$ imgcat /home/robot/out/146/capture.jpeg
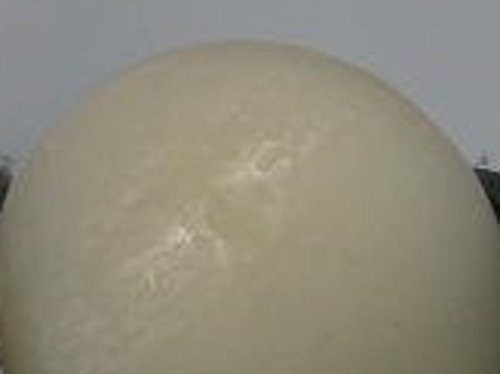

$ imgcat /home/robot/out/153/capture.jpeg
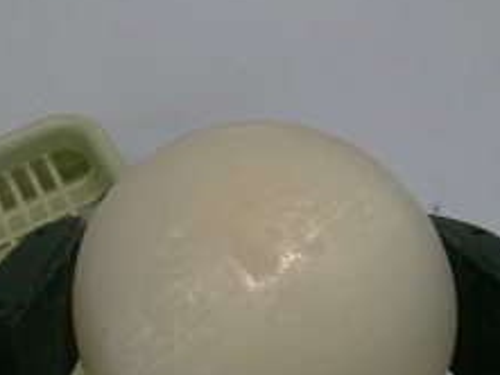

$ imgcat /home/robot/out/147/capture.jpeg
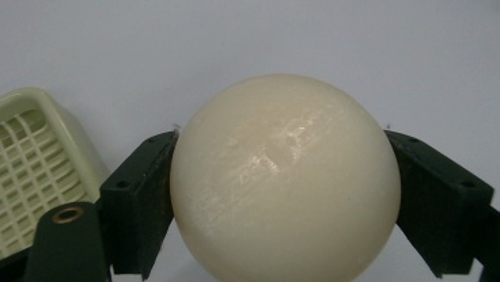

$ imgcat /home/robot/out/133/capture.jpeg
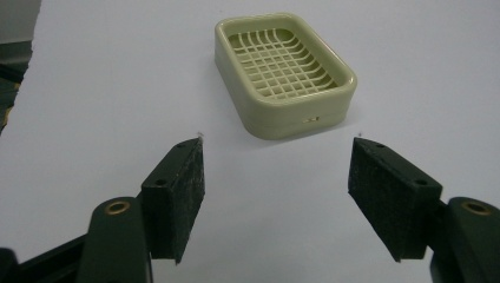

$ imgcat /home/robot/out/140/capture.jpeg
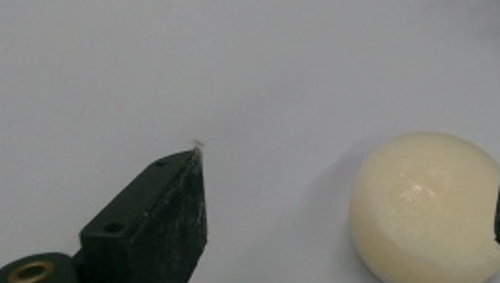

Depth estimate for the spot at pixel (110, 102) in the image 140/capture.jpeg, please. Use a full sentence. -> The distance from the camera to the spot at pixel (110, 102) in the image 140/capture.jpeg is 9.7 in.
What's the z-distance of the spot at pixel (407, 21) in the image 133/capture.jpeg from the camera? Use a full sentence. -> The spot at pixel (407, 21) in the image 133/capture.jpeg appears at a camera distance of 12.5 in.
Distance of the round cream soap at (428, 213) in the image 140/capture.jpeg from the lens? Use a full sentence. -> The camera sees the round cream soap at (428, 213) in the image 140/capture.jpeg at a depth of 5.7 in.
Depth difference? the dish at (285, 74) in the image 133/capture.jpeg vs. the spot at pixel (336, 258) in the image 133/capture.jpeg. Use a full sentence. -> The range offset of the dish at (285, 74) in the image 133/capture.jpeg beyond the spot at pixel (336, 258) in the image 133/capture.jpeg is 3.2 in.
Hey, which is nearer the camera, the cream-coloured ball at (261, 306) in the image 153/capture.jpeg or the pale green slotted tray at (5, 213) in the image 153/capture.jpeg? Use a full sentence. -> Depth-wise, of the cream-coloured ball at (261, 306) in the image 153/capture.jpeg and the pale green slotted tray at (5, 213) in the image 153/capture.jpeg, the nearer is the cream-coloured ball.
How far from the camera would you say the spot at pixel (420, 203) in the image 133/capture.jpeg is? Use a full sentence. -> From where the picture was taken, the spot at pixel (420, 203) in the image 133/capture.jpeg is about 2.7 in away.
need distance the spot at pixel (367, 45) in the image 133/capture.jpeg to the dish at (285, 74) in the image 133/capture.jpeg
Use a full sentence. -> The actual distance between the spot at pixel (367, 45) in the image 133/capture.jpeg and the dish at (285, 74) in the image 133/capture.jpeg is close to 4.9 in.
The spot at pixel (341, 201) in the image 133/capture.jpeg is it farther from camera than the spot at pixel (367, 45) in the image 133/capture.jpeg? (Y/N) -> N
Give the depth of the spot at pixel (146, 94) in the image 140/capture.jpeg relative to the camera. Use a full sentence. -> Along the camera's viewing axis, the spot at pixel (146, 94) in the image 140/capture.jpeg is 9.7 in out.
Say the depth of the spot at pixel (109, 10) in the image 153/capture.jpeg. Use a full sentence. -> Relative to the camera, the spot at pixel (109, 10) in the image 153/capture.jpeg sits at a depth of 11.2 in.
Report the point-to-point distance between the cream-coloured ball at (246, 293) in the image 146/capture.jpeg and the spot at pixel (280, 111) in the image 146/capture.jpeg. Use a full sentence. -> In the real scene, the cream-coloured ball at (246, 293) in the image 146/capture.jpeg and the spot at pixel (280, 111) in the image 146/capture.jpeg are separated by 0.9 in, point to point.
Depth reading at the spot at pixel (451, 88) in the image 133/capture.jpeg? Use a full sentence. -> The camera sees the spot at pixel (451, 88) in the image 133/capture.jpeg at a depth of 9.3 in.
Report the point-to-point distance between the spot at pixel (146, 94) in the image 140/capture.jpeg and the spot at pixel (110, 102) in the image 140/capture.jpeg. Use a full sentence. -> A string stretched from the spot at pixel (146, 94) in the image 140/capture.jpeg to the spot at pixel (110, 102) in the image 140/capture.jpeg would measure 0.8 in.
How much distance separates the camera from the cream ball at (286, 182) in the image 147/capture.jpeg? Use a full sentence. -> Measured from the camera, the cream ball at (286, 182) in the image 147/capture.jpeg is 2.8 in away.
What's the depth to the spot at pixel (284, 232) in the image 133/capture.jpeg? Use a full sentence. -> The estimated depth of the spot at pixel (284, 232) in the image 133/capture.jpeg from the camera is 5.7 in.
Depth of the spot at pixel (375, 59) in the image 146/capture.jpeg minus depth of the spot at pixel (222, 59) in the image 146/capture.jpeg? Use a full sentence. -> With the spot at pixel (222, 59) in the image 146/capture.jpeg set to zero depth, the spot at pixel (375, 59) in the image 146/capture.jpeg sits at 4.3 in.
